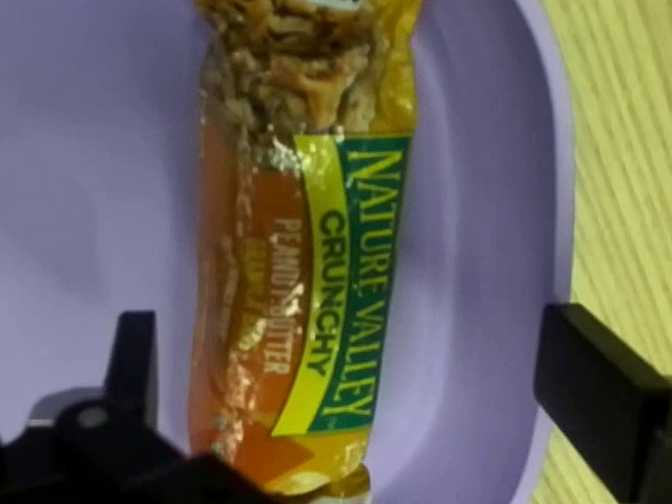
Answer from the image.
Estimate depth: pixel <382, 464>. Reply in plain English.
The camera is 0.216 metres from pixel <382, 464>.
pixel <101, 253> or pixel <369, 70> nearer to camera
Reply in plain English.
Pixel <369, 70>, it seems.
What's the range from the camera to pixel <43, 184>? Reply in plain English.
That's 0.174 metres.
How far is pixel <51, 100> from where the picture was taken? Reply in plain English.
Depth: 0.168 metres.
